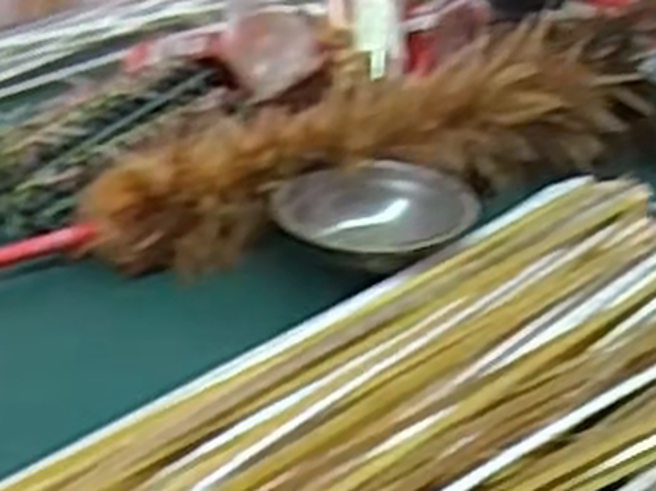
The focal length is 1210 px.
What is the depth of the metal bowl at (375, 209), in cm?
81.3
